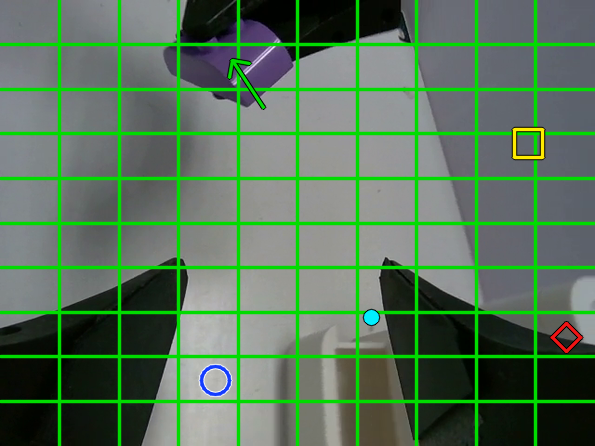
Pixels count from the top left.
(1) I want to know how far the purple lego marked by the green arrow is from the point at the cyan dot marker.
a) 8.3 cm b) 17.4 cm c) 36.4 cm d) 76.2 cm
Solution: c
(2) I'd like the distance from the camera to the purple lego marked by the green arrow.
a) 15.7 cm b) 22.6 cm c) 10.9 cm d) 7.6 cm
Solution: a
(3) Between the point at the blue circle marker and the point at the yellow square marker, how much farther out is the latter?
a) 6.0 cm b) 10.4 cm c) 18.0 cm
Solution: c
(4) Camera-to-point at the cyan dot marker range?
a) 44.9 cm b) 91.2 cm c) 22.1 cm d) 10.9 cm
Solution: a
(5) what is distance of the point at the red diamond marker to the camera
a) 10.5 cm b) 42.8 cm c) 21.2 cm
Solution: c
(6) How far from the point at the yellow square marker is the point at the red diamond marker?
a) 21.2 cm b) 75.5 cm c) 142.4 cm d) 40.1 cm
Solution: d
